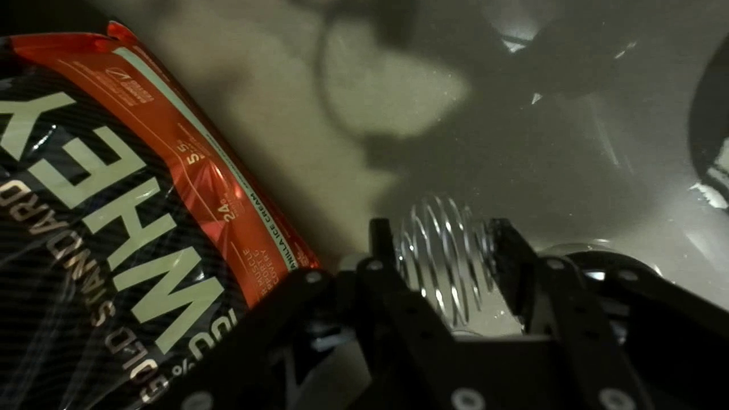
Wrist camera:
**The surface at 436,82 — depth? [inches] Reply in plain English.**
The camera is separated from the surface at 436,82 by 11in.

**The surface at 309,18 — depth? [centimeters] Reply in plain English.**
Along the camera's viewing axis, the surface at 309,18 is 30cm out.

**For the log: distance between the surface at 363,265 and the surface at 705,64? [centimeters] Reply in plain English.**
The real-world distance between the surface at 363,265 and the surface at 705,64 is approximately 23cm.

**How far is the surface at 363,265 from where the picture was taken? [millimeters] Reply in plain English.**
The surface at 363,265 has a depth from the camera of 126mm.

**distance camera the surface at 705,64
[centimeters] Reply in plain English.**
The distance between the lens and the surface at 705,64 is 23cm.

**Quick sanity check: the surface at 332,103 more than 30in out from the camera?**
No.

